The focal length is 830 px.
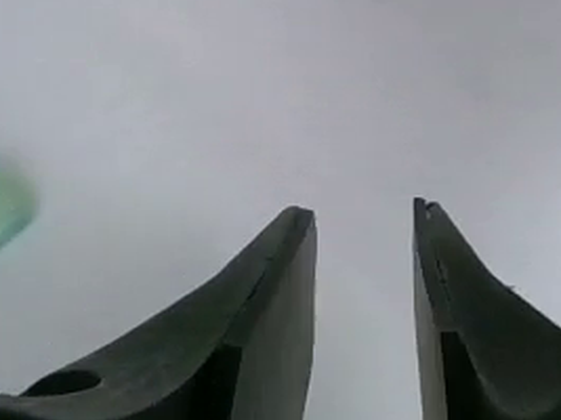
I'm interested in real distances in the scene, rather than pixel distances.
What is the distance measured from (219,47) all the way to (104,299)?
3.80 inches

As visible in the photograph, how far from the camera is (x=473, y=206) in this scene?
0.276 meters

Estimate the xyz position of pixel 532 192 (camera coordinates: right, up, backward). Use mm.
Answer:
(85, 6, -273)

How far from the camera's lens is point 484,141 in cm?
27.8

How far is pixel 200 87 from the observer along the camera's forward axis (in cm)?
30.2

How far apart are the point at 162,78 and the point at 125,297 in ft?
0.255

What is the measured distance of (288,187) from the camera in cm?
29.1

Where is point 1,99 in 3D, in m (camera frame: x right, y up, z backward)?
(-0.101, 0.041, -0.317)

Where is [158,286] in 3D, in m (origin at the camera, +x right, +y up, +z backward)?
(-0.040, -0.025, -0.296)

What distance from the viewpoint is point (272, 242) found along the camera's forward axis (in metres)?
0.125

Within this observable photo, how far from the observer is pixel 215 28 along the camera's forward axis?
0.996ft

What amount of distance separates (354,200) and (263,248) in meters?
0.164

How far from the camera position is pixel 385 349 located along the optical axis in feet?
0.909

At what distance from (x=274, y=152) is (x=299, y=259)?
16.3cm

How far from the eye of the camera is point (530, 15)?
0.918ft

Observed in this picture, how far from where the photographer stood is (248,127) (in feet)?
0.972
